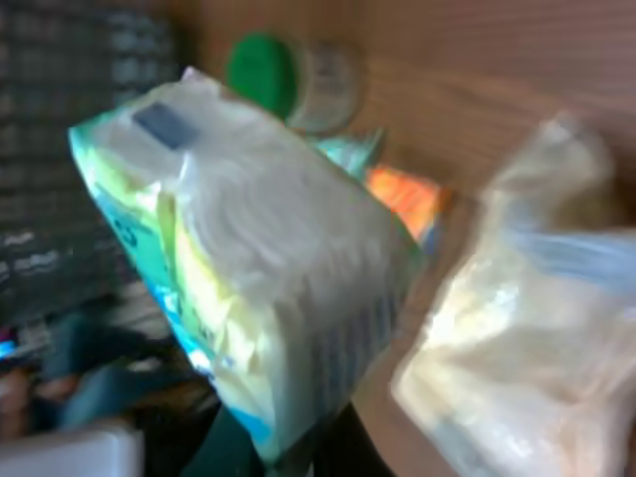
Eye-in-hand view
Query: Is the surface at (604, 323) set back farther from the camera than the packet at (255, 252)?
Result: Yes
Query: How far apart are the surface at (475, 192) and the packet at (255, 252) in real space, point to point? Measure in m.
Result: I'd say 0.244 metres.
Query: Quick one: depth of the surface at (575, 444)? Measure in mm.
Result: That's 221 millimetres.
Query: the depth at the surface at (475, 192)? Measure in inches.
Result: Somewhere near 11.1 inches.
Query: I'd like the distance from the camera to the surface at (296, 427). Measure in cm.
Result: I'd say 6.4 centimetres.
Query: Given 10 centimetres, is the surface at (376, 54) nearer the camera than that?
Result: No
